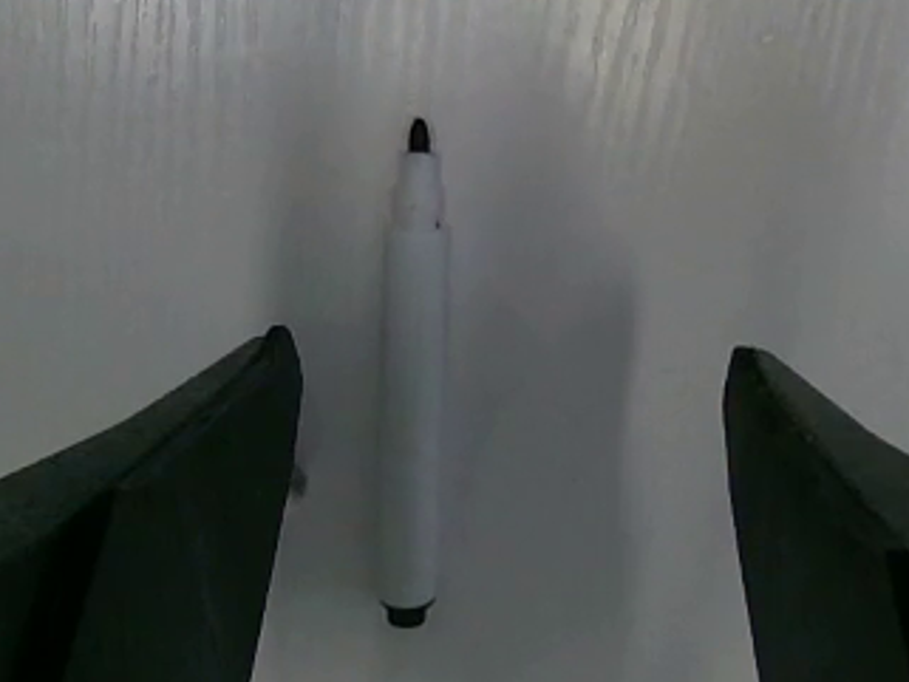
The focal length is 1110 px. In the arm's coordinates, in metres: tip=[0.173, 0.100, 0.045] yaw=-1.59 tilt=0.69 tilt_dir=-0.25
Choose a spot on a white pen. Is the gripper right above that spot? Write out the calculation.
White pen: at (412, 391)
Where the gripper would land: (481, 290)
Offset right in the picture ≈ -0.012 m
Offset up in the picture ≈ -0.017 m
Picture right, in the arm's axes = (cos(yaw), sin(yaw)) = (cos(-1.59), sin(-1.59)) = (-0.019, -1.000)
Picture up, in the arm's axes = (-sin(yaw), cos(yaw)) = (1.000, -0.019)
Move = offset right × picture right + offset up × picture up = -0.012 × (-0.019, -1.000) + (-0.017) × (1.000, -0.019) = (-0.017, 0.012) m
Goal = tip + move = (0.173, 0.100) + (-0.017, 0.012) = (0.156, 0.112) m
Distance to move = √((-0.017)² + 0.012²) = 0.021 m
Lined up (within 0.02 m)? 0.021 ≥ 0.02, so no
